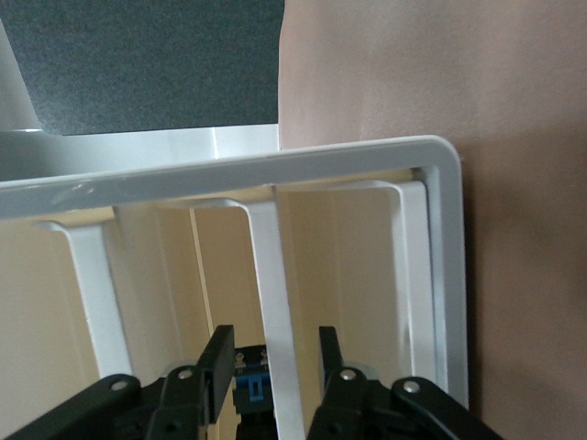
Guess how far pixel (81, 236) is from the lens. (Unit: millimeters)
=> Around 130 mm.
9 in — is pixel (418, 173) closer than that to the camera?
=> Yes.
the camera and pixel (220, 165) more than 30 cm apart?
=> No.
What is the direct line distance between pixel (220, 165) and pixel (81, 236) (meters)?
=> Around 0.058 m.
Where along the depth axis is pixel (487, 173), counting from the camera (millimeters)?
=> Around 149 mm.
